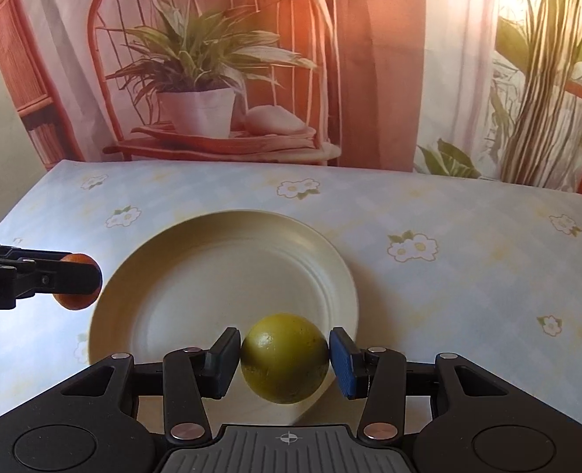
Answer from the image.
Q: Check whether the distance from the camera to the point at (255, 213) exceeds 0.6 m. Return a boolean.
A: False
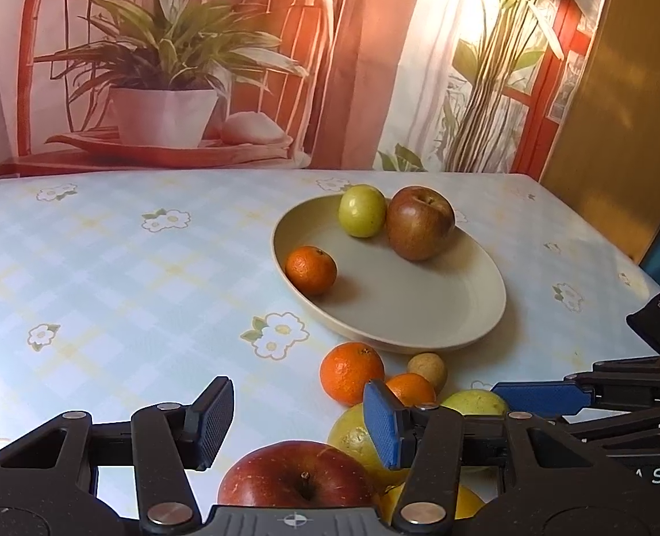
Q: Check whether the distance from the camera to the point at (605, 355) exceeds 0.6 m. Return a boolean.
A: False
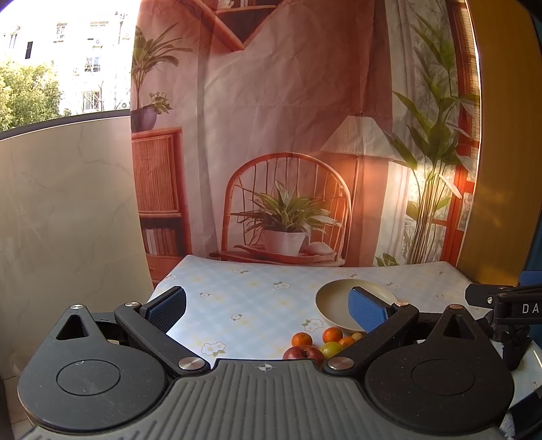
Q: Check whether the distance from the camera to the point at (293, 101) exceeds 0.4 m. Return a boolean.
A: True
